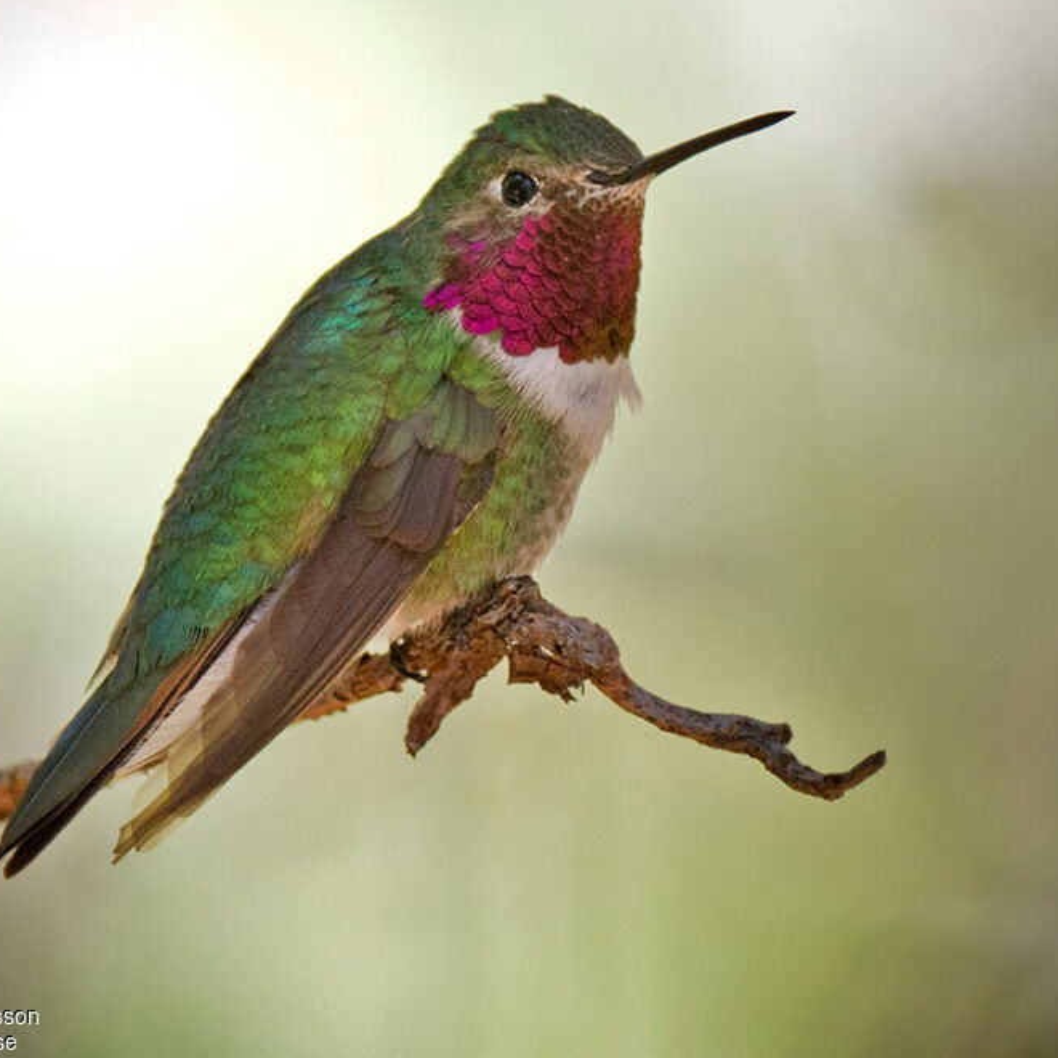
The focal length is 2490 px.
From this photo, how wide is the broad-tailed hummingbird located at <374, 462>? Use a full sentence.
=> The broad-tailed hummingbird located at <374, 462> is approximately 0.029 m in width.
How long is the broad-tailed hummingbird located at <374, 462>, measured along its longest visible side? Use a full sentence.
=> In real life, the broad-tailed hummingbird located at <374, 462> is about 0.090 m long.
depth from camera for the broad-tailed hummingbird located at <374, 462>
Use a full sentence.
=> The broad-tailed hummingbird located at <374, 462> is at a depth of 0.207 m.
